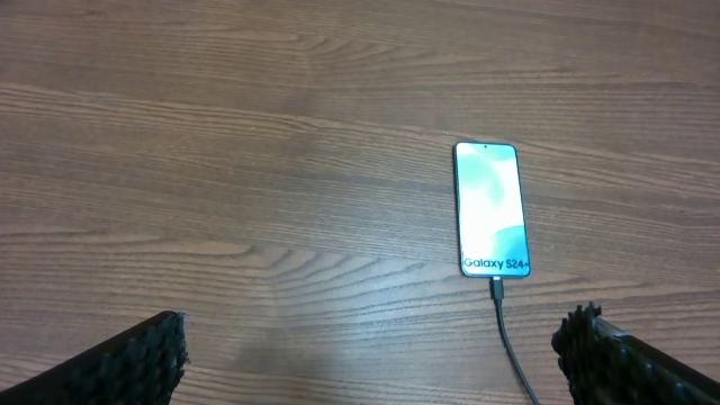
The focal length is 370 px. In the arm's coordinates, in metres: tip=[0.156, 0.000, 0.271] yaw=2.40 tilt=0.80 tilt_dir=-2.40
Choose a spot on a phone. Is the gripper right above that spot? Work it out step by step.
Phone: at (491, 215)
Where the gripper would land: (332, 333)
Gap right in the image ~ 0.170 m
Gap up in the image ~ 0.125 m
Image right, in the arm's axes = (cos(yaw), sin(yaw)) = (cos(2.40), sin(2.40)) = (-0.737, 0.675)
Image up, in the arm's axes = (-sin(yaw), cos(yaw)) = (-0.675, -0.737)
Move = gap right * image right + gap up * image up = 0.170 * (-0.737, 0.675) + 0.125 * (-0.675, -0.737) = (-0.210, 0.023) m
New position = tip + move = (0.156, 0.000) + (-0.210, 0.023) = (-0.054, 0.023) m
Distance to move = sqrt((-0.210)**2 + 0.023**2) = 0.211 m
Lined up (within 0.02 m)? 0.211 >= 0.02, so no
